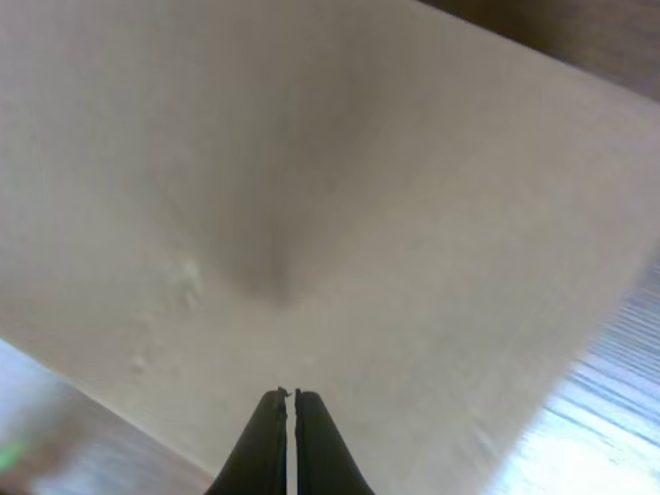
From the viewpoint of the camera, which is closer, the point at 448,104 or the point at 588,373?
the point at 448,104

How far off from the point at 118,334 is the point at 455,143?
11.3 cm

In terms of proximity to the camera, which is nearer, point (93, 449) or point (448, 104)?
point (448, 104)

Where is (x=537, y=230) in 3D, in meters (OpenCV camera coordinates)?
(0.048, -0.004, 0.109)

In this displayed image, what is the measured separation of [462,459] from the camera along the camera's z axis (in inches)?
5.04

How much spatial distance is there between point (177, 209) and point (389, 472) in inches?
3.82

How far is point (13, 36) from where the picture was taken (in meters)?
0.13

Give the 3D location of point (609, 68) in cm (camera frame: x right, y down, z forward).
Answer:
(10.9, -7.0, 18.5)

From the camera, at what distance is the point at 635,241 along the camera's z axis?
0.11 metres

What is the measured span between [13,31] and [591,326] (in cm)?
17.9

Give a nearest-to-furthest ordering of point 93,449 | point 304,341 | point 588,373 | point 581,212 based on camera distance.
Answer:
1. point 581,212
2. point 304,341
3. point 588,373
4. point 93,449

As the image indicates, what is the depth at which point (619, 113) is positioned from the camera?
100 millimetres

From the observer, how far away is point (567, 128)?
0.335 ft

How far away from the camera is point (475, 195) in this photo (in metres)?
0.11

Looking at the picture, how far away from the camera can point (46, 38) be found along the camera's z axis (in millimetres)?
125

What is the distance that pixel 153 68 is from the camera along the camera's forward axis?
0.12 m

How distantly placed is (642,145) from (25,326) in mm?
181

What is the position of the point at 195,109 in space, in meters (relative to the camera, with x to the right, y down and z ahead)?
(-0.037, -0.038, 0.121)

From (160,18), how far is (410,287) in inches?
3.85

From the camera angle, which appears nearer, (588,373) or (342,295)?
(342,295)

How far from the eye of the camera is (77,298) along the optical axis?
0.453 ft

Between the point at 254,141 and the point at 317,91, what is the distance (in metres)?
0.02

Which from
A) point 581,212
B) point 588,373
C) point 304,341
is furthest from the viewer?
point 588,373
